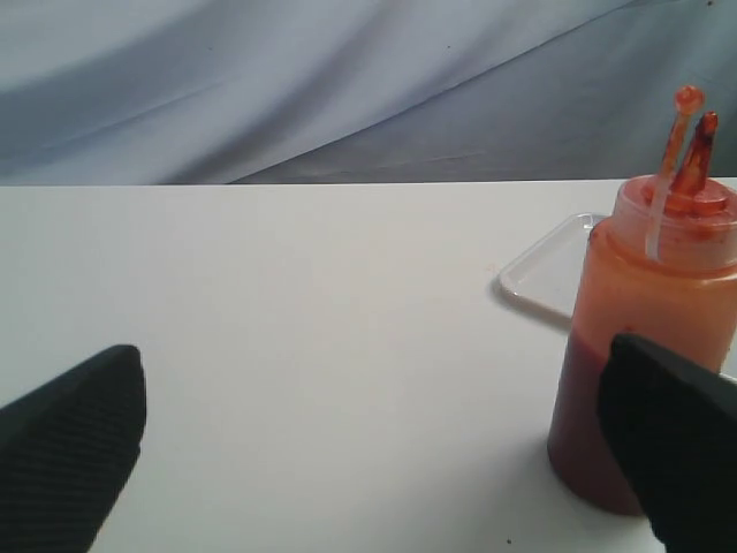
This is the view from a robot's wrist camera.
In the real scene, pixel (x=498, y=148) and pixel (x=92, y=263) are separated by 38.3 in, point to point.
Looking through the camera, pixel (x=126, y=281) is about 20.3 in away.
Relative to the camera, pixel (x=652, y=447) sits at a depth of 3.7 in.
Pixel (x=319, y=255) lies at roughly 21.9 in from the camera.
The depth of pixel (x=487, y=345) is 17.3 in.
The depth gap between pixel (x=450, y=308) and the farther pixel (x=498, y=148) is 32.2 in.
